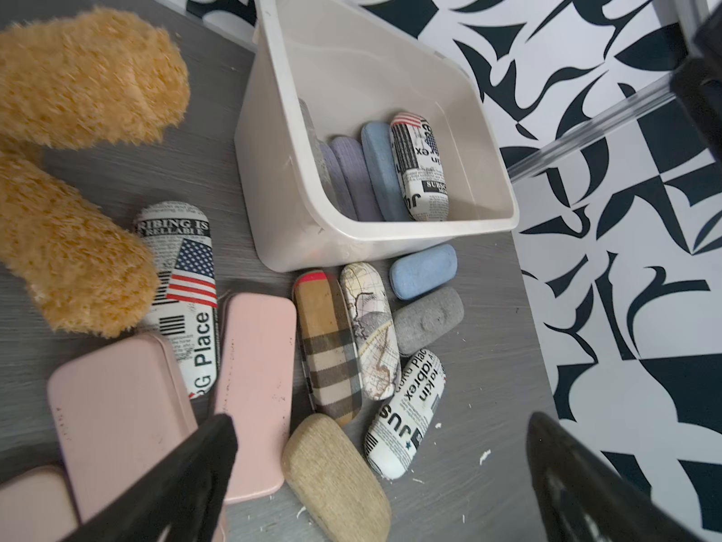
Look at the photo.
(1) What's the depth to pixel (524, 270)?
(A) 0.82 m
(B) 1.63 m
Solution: (A)
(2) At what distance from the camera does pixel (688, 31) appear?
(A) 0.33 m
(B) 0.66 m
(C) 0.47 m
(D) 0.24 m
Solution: (C)
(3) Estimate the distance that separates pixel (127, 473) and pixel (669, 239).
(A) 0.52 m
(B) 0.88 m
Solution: (B)
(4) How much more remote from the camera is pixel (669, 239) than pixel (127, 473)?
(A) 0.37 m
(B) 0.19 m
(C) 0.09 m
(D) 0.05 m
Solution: (A)
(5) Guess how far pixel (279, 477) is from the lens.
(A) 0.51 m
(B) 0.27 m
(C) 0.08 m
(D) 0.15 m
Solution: (B)
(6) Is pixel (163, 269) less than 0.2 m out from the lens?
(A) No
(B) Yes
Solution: (A)
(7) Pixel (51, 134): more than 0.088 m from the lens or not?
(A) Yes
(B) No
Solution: (A)
